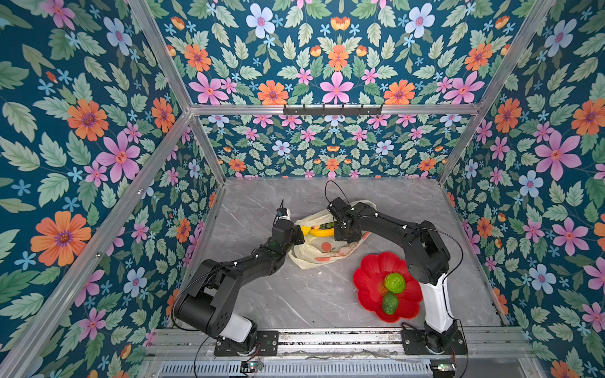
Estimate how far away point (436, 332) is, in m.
0.649
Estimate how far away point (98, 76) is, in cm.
59.1
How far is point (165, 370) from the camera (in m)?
0.715
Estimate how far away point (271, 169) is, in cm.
122.1
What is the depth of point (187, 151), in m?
0.982
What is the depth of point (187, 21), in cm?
72.9
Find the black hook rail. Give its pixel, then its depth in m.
(362, 110), 0.933 m
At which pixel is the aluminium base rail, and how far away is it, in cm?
(371, 345), 75.4 cm
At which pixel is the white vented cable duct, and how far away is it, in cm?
(350, 369), 71.6 cm
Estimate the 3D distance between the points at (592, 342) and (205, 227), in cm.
135.6
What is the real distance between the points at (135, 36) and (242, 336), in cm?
93.4
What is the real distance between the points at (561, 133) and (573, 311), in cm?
49.4
